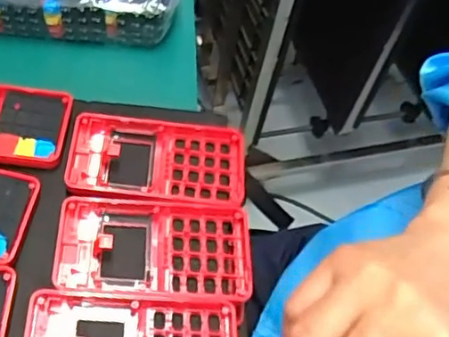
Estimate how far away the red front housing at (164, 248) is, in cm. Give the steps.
Endpoints: (57, 242), (251, 258)
Real size ≈ 12.5 cm
Apparent size = sqrt((251 - 57)^2 + (258 - 242)^2) = 195 px
Focal length ≈ 570 px
Distance = focal length * real size / apparent size = 570 * 12.5 / 195 = 36.5 cm
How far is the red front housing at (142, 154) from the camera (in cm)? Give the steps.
Endpoints: (69, 151), (244, 168)
Real size ≈ 12.5 cm
Apparent size = sqrt((244 - 69)^2 + (168 - 151)^2) = 176 px
Distance = focal length * real size / apparent size = 570 * 12.5 / 176 = 40.5 cm
